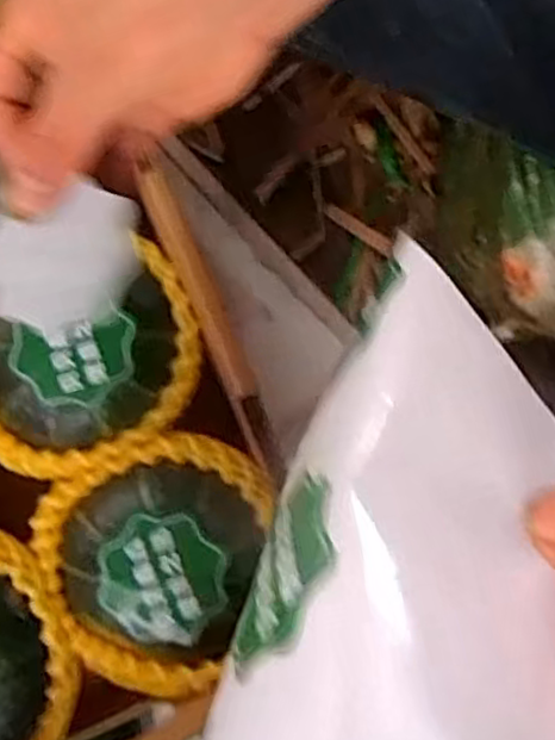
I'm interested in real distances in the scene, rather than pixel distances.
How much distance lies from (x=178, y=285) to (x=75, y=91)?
15.3 centimetres

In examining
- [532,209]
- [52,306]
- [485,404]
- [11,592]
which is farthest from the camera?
[532,209]

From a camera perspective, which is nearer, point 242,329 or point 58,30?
point 58,30

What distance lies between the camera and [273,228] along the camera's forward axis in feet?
1.77

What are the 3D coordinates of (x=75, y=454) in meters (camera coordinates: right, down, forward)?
(-0.096, 0.040, 0.378)

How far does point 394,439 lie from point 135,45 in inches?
5.74

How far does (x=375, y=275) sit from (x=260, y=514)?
0.706 ft

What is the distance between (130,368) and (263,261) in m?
0.12

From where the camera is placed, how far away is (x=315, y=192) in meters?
0.54

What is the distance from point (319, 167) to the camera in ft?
1.78

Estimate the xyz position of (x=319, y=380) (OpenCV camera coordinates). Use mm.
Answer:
(22, 5, 440)

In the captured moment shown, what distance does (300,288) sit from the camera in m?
0.45

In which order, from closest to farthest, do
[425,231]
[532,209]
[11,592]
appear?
[11,592]
[532,209]
[425,231]

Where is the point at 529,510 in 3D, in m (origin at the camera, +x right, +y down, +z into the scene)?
(0.064, 0.035, 0.220)

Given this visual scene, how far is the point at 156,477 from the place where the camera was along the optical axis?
0.38 meters

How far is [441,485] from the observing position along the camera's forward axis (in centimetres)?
23.0

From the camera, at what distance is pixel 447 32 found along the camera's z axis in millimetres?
371

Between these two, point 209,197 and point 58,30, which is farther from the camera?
point 209,197

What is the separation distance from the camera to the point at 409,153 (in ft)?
1.80

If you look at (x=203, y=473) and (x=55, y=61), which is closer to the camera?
(x=55, y=61)

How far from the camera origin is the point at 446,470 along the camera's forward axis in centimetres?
23.2

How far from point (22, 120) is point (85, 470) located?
178mm

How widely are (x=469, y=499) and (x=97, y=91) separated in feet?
0.55
